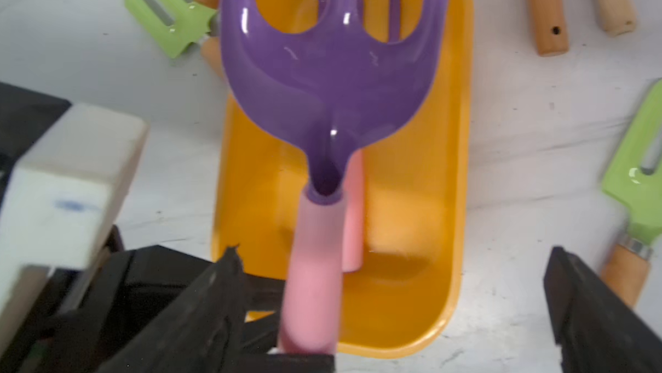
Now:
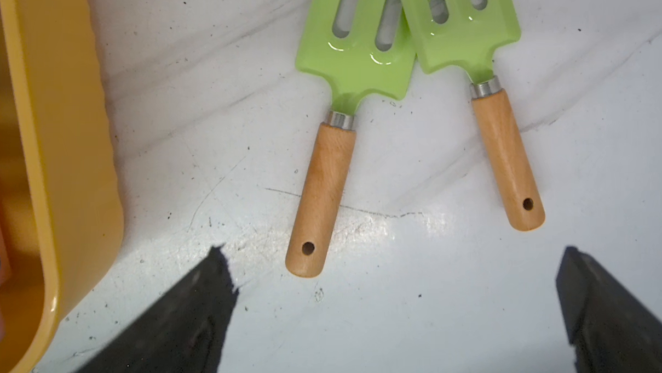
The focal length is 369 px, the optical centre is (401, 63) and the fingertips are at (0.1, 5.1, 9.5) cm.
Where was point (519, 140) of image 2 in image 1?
out of view
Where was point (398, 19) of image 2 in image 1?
out of view
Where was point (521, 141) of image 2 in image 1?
out of view
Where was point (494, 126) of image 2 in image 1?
out of view
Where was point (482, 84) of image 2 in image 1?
out of view
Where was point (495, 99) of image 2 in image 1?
out of view
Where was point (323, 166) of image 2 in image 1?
[622, 285]
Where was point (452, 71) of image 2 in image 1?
out of view
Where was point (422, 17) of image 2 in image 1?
out of view
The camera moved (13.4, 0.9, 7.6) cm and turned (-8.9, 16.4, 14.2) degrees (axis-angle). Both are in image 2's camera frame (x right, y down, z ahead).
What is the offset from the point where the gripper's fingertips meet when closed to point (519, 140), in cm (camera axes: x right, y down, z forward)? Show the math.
In image 1: out of view, so can't triangulate
Estimated depth ≈ 22.2 cm
Right of the camera ≈ 7.1 cm
Down from the camera ≈ 4.3 cm
Offset = (right, down, depth) − fingertips = (7.1, 4.3, 22.2) − (0.1, 5.1, 9.5) = (7.0, -0.8, 12.7) cm
Would the fingertips close on that exact spot? no
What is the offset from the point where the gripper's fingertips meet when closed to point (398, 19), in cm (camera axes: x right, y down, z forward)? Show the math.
In image 1: out of view, so can't triangulate
Estimated depth ≈ 23.0 cm
Right of the camera = (x − centre x) × depth / focal length = (398 − 401) × 23.0 / 369 = -0.2 cm
Down from the camera = (y − centre y) × depth / focal length = (19 − 63) × 23.0 / 369 = -2.7 cm
Offset = (right, down, depth) − fingertips = (-0.2, -2.7, 23.0) − (0.1, 5.1, 9.5) = (-0.3, -7.8, 13.5) cm
Would the fingertips close on that exact spot? no
